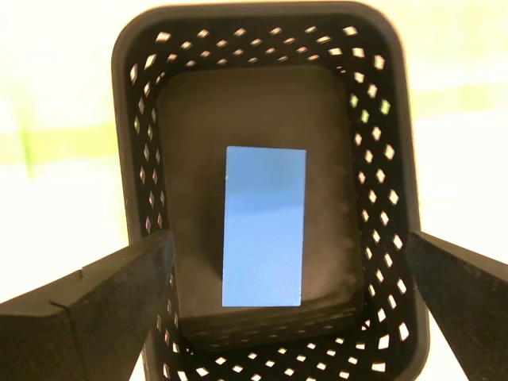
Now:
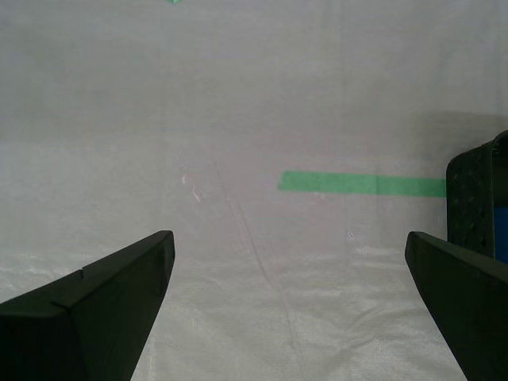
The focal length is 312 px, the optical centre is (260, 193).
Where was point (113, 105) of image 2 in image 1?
out of view
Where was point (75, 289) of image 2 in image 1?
on the gripper
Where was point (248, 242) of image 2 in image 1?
out of view
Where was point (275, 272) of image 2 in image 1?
out of view
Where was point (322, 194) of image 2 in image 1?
out of view
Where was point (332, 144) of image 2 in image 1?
out of view
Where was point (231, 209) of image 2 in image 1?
out of view
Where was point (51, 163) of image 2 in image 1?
out of view
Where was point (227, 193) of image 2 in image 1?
out of view
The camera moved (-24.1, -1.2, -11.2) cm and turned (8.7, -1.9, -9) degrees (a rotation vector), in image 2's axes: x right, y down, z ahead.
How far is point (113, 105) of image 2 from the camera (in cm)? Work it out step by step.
Match in image 1: out of view, so can't triangulate
Estimated depth ≈ 28.5 cm
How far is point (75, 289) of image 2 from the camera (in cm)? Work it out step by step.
Match in image 1: it moves with the camera, so can't triangulate
Estimated depth ≈ 6.4 cm
